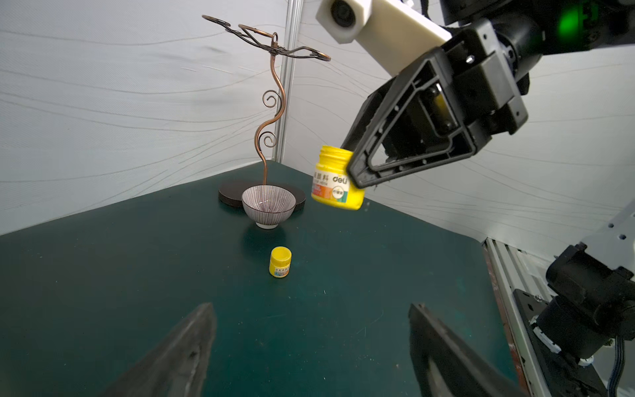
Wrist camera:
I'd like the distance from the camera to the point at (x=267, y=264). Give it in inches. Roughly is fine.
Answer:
About 15 in.
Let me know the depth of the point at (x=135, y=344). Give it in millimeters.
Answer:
About 240 mm.
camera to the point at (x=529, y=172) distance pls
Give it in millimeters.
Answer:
The camera is 529 mm from the point at (x=529, y=172).
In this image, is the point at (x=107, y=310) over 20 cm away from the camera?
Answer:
yes
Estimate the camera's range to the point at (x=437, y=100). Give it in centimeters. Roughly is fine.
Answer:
Roughly 15 cm from the viewpoint.
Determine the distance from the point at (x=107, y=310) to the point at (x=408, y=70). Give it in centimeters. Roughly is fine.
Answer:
roughly 39 cm
